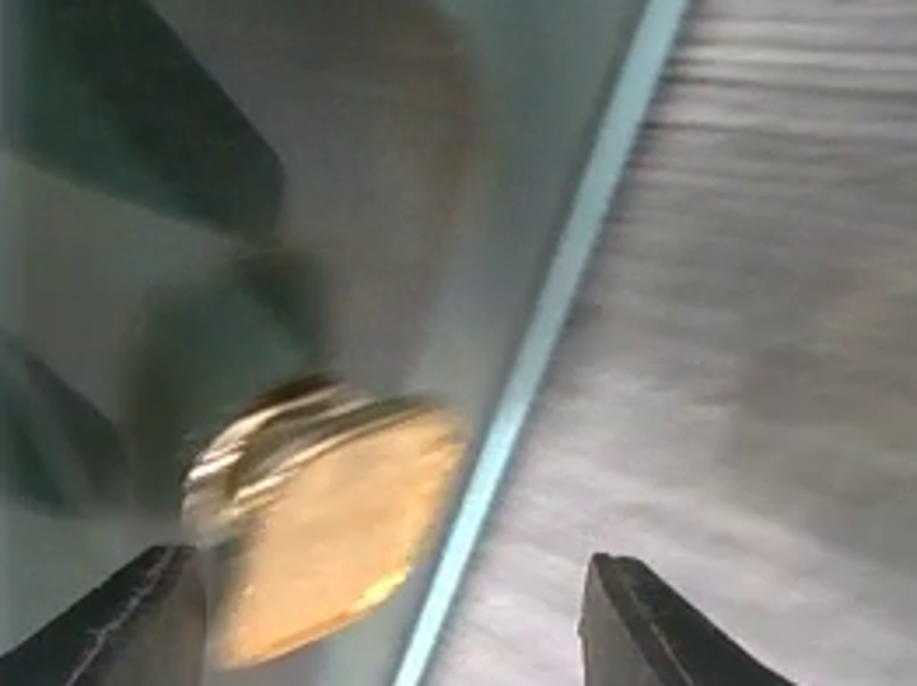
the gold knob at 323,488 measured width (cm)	3
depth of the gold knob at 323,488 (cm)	15
